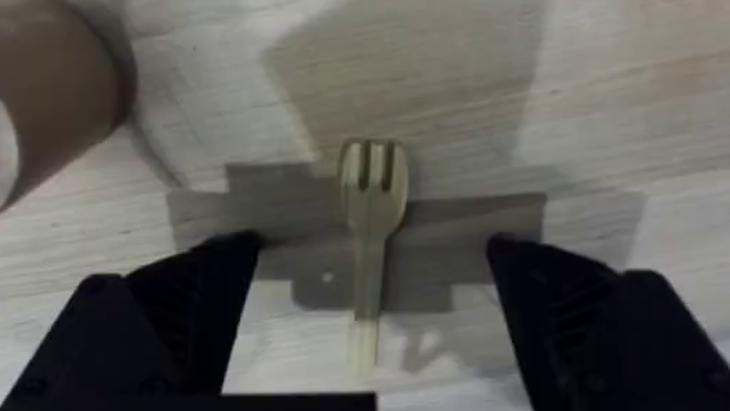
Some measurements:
| camera-nearest of the container @ x=2, y=99 and the fork @ x=369, y=229 | the container |
| pixel x=654, y=235 depth from viewpoint | 204 millimetres |
| estimated depth of pixel x=575, y=236 | 205 millimetres |
| pixel x=541, y=35 depth estimate | 170 millimetres |
| pixel x=7, y=35 distance to camera | 133 millimetres |
